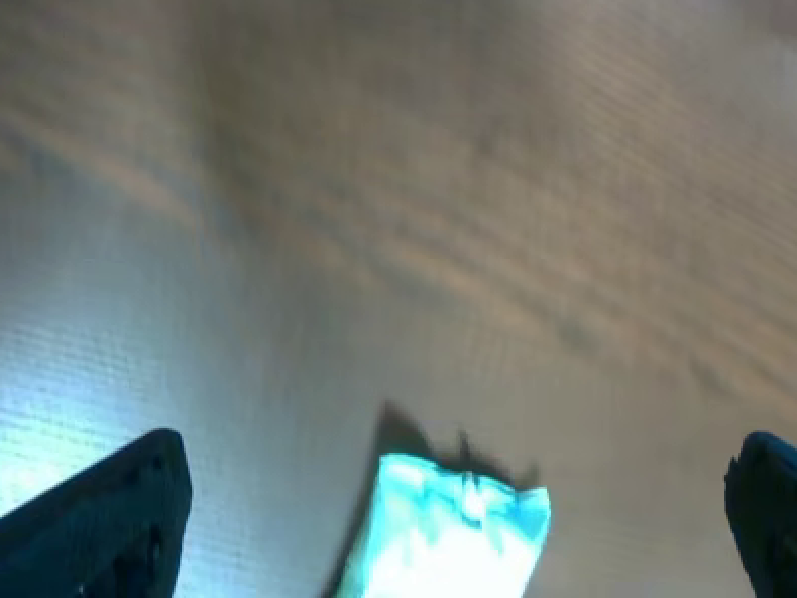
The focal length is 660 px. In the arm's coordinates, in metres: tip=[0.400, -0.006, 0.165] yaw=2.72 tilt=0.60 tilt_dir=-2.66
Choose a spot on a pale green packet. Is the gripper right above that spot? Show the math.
Pale green packet: at (457, 528)
Going straight down, the gripper lands at: (274, 322)
Error right in the image ~ 0.068 m
Error up in the image ~ -0.081 m
Image right, in the arm's axes = (cos(yaw), sin(yaw)) = (cos(2.72), sin(2.72)) = (-0.912, 0.409)
Image up, in the arm's axes = (-sin(yaw), cos(yaw)) = (-0.409, -0.912)
Move = error right * image right + error up * image up = 0.068 * (-0.912, 0.409) + (-0.081) * (-0.409, -0.912) = (-0.029, 0.102) m
Goal = tip + move = (0.400, -0.006) + (-0.029, 0.102) = (0.371, 0.096) m
Length of the move = sqrt((-0.029)**2 + 0.102**2) = 0.106 m
Lined up (within 0.02 m)? 0.106 >= 0.02, so no
